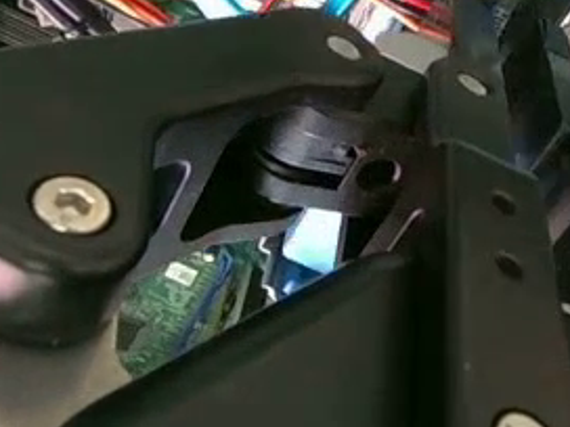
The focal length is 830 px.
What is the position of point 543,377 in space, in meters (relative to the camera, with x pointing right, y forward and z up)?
(0.023, 0.072, -0.014)

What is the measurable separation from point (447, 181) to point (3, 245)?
0.045 meters

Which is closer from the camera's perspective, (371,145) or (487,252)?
(487,252)

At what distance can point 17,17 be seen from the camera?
0.338 metres

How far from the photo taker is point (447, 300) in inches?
3.05

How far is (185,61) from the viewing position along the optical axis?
97 mm

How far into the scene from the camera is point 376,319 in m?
0.082

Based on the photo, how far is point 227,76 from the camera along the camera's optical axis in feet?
0.320

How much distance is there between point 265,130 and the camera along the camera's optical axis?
0.109 meters

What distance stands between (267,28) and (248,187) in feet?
0.071

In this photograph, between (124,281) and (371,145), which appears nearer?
(124,281)

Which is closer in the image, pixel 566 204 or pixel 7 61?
pixel 7 61

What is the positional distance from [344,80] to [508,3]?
65 mm

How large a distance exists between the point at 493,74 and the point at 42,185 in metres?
0.073

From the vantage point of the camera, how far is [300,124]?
0.358 feet

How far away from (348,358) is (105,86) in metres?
0.038

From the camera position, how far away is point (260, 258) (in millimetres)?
367

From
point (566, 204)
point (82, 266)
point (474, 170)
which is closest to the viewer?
point (82, 266)

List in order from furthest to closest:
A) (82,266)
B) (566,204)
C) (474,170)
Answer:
(566,204)
(474,170)
(82,266)

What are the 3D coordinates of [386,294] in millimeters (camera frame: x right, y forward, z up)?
(10, 85, -8)

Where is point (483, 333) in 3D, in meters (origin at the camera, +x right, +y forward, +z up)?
(0.018, 0.074, -0.011)

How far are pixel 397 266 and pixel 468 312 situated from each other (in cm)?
1.4

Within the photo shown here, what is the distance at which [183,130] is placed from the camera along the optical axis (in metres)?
0.092
